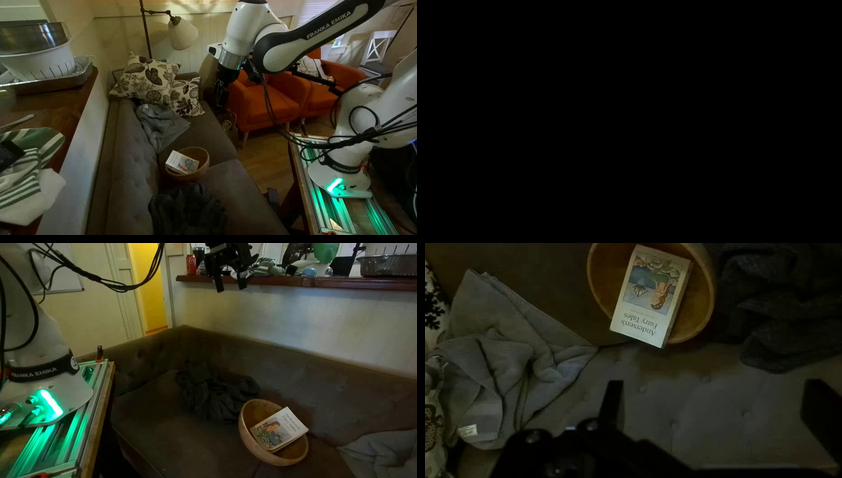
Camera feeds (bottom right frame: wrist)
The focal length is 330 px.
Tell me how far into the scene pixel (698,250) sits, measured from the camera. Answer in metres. 0.570 metres, roughly.
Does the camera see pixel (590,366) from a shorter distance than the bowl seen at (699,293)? Nope.
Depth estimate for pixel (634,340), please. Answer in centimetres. About 94.8 centimetres from the camera.
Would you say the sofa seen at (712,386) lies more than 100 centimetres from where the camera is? Nope.
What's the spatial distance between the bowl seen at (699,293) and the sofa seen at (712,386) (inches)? The distance is about 8.7 inches.
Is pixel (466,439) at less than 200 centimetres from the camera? Yep.
